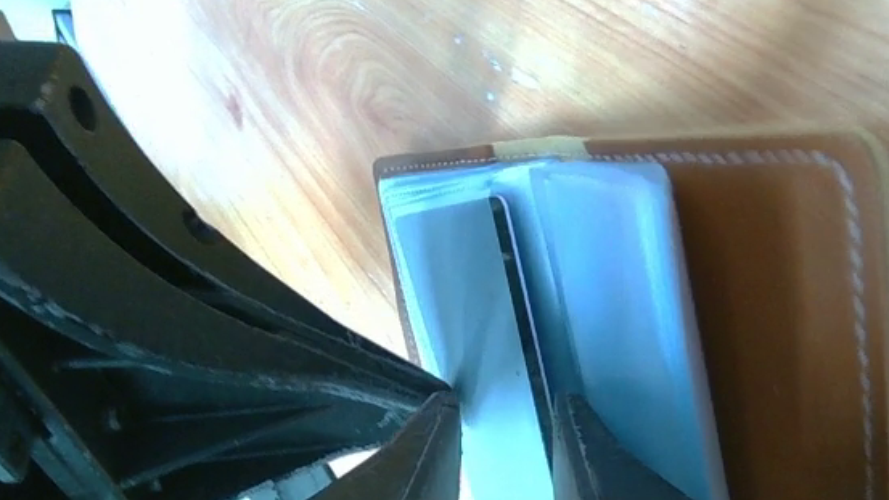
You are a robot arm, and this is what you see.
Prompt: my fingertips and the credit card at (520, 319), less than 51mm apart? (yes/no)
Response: Yes.

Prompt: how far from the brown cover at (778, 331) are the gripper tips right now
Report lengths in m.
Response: 0.064

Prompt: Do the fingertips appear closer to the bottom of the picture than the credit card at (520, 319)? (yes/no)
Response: Yes.

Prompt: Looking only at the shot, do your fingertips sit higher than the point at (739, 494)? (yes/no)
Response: Yes.

